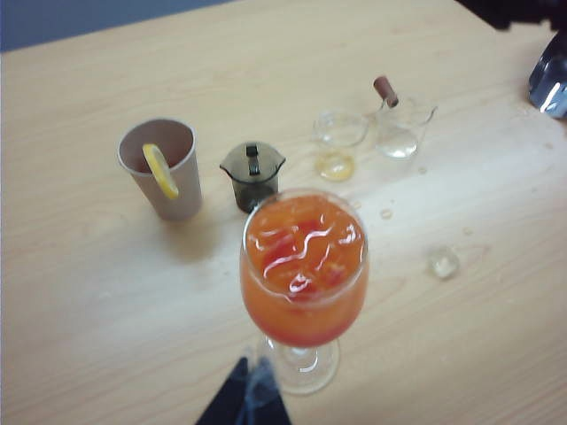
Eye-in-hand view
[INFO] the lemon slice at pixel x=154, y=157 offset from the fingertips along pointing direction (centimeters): 26
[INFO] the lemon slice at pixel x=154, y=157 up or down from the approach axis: down
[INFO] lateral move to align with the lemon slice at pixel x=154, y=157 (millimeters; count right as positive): -109
